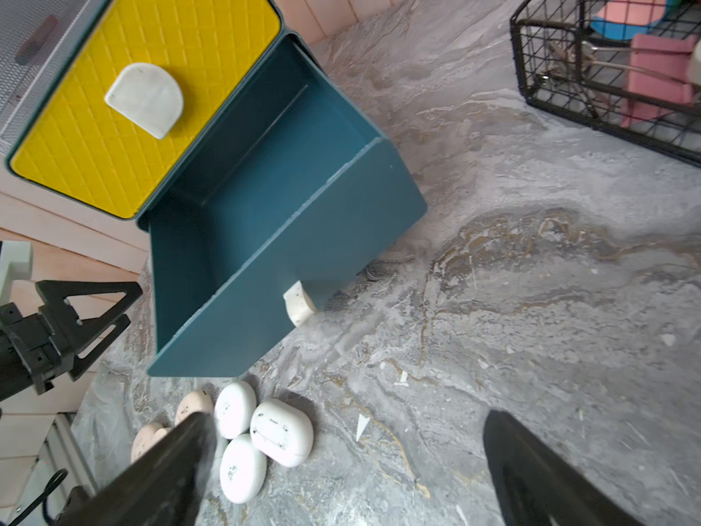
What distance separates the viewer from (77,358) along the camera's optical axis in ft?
1.022

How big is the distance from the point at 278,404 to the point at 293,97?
0.902ft

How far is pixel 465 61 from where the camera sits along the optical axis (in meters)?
0.304

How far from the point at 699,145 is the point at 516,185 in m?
0.098

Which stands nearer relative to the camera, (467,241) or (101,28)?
(101,28)

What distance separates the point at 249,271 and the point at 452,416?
0.165 m

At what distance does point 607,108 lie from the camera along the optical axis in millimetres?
196

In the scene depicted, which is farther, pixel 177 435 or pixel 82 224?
pixel 82 224

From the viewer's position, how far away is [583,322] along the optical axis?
182 millimetres

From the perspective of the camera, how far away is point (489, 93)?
0.901 feet

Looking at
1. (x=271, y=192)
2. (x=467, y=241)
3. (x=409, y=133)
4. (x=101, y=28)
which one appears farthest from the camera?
(x=409, y=133)

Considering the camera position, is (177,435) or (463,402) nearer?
(177,435)

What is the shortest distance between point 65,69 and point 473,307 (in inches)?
11.54

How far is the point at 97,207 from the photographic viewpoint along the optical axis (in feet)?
0.706

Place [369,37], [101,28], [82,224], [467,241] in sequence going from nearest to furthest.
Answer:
[101,28], [467,241], [369,37], [82,224]

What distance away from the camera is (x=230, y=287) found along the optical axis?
158mm

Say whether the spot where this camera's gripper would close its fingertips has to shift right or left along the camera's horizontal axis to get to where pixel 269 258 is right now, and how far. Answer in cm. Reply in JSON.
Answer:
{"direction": "left", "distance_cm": 4.4}

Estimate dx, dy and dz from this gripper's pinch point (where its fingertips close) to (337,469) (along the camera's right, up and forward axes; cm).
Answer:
(-1.2, -10.6, 14.3)

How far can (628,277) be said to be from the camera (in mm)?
178

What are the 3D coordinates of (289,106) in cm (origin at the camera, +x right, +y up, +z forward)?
(-6.2, 14.7, 29.5)

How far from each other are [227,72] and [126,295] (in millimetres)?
231

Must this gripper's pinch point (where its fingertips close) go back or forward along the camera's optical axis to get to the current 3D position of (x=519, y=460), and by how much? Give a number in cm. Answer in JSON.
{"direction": "back", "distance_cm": 1.7}

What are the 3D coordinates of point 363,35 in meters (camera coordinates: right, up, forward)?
(0.019, 0.313, 0.430)

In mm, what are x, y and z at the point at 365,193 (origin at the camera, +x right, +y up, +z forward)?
(7, 34, 151)

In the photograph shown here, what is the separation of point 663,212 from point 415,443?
0.691 feet

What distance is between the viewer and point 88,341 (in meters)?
0.267

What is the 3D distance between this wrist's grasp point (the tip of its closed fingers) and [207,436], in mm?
47
